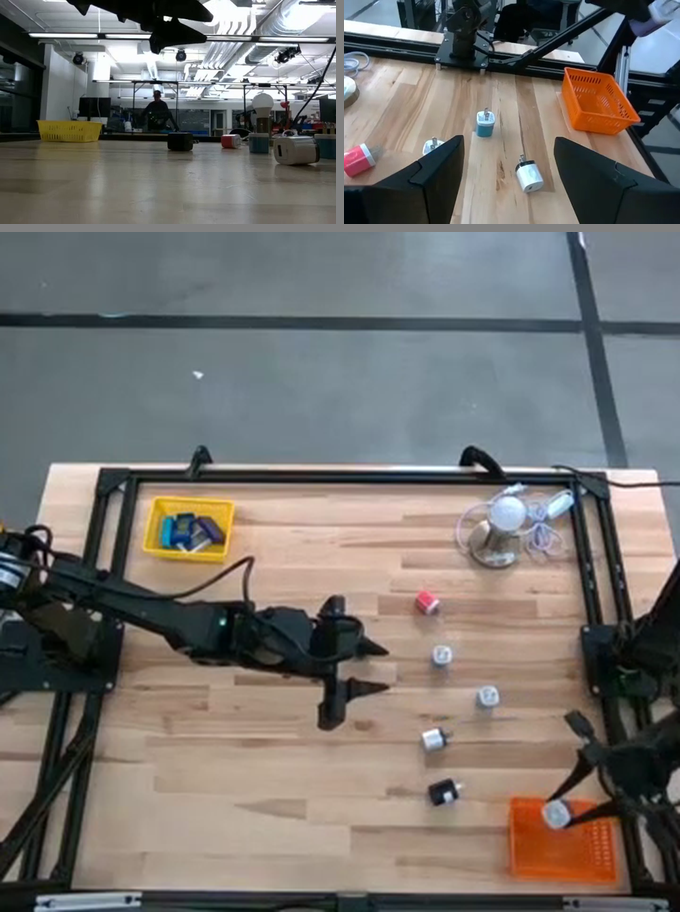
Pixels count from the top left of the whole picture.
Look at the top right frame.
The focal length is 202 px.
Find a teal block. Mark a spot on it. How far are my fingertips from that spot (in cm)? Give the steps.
Where the fingertips would meet: at (510, 149), depth ≈ 11.0 cm
Teal block: at (485, 123), depth ≈ 33.5 cm
Ahead = object depth - fingertip depth = 33.5 - 11.0 = 22.5 cm
Right of the fingertips ≈ -2.0 cm
Down from the fingertips ≈ -0.3 cm
Distance = √(ahead² + right² + down²) = √(22.5² + (-2.0)² + (-0.3)²) = 22.6 cm
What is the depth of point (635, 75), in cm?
55.8
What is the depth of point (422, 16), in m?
1.81
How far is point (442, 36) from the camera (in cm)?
63.4
